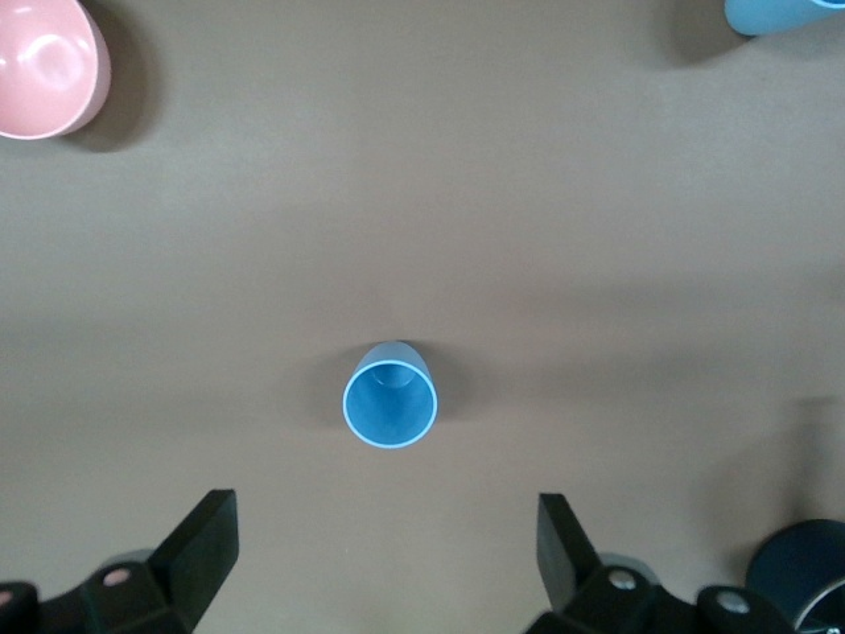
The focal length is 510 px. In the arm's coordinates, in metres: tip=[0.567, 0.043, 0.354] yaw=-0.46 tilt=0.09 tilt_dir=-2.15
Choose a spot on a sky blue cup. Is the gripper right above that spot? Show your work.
Sky blue cup: at (391, 395)
Spot straight below the gripper: (415, 306)
Error right in the image ≈ -0.026 m
Error up in the image ≈ -0.090 m
Image right, in the arm's axes = (cos(yaw), sin(yaw)) = (cos(-0.46), sin(-0.46)) = (0.896, -0.444)
Image up, in the arm's axes = (-sin(yaw), cos(yaw)) = (0.444, 0.896)
Move = error right × image right + error up × image up = -0.026 × (0.896, -0.444) + (-0.090) × (0.444, 0.896) = (-0.063, -0.069) m
Target = tip + move = (0.567, 0.043) + (-0.063, -0.069) = (0.504, -0.026) m
Distance to move = √((-0.063)² + (-0.069)²) = 0.093 m
Lined up (within 0.02 m)? 0.093 ≥ 0.02, so no
